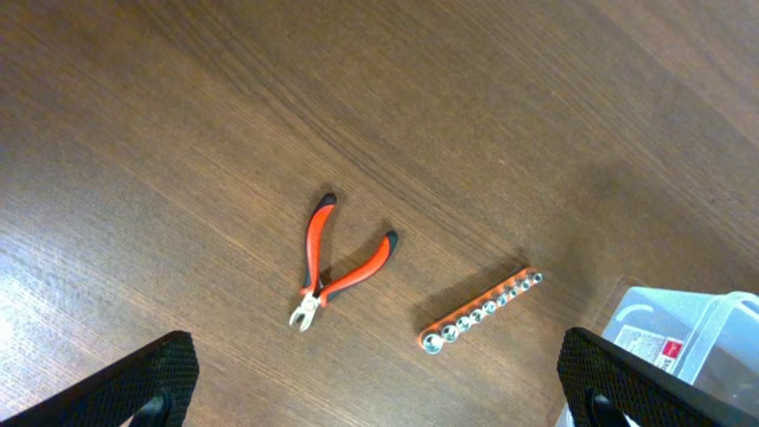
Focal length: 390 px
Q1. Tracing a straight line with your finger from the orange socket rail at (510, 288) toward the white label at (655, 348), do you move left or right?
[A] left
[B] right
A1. [B] right

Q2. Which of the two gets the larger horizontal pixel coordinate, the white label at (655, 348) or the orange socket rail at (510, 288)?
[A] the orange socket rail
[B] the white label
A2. [B] the white label

